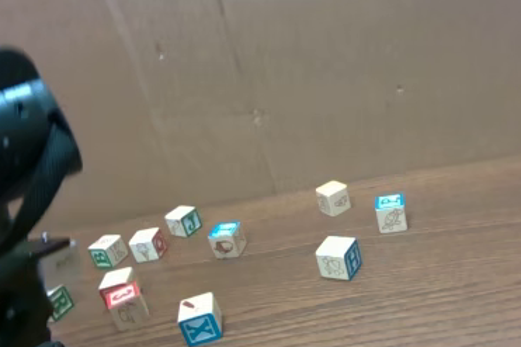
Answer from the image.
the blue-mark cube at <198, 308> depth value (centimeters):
39.7
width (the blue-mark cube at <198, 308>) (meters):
0.036
